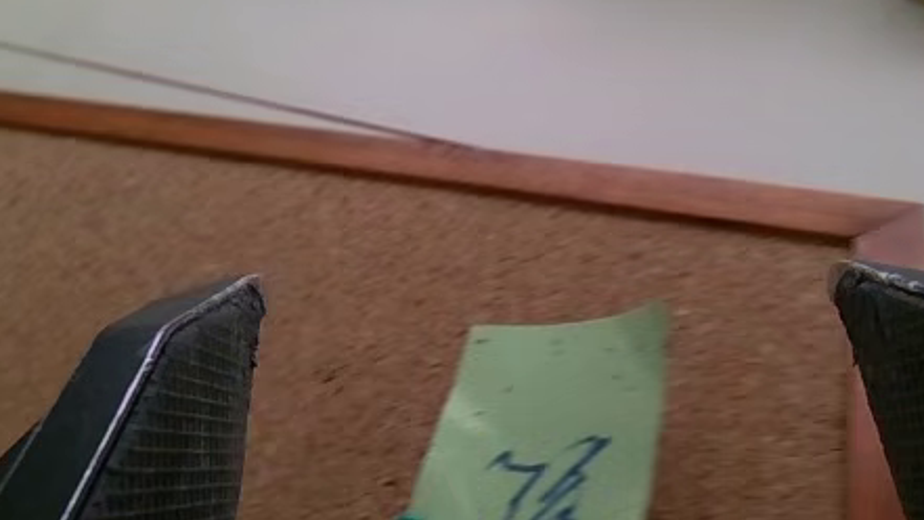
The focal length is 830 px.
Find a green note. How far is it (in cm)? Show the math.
Location: (543, 483)
Edge pixels: (427, 450), (652, 490)
Span in pixels = √((652 - 427)² + (490 - 450)²) = 229 px
Physical span ≈ 4.9 cm
Depth = focal length · physical span / span in pixels = 830 · 4.9 / 229 = 17.8 cm
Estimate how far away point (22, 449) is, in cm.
6.4
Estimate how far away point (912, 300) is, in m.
0.085
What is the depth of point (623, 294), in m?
0.211
